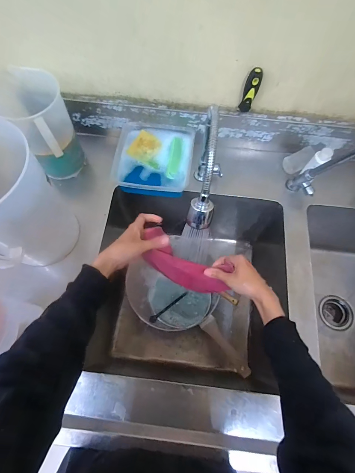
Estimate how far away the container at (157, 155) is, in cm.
67.6
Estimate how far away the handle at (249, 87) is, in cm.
57.7
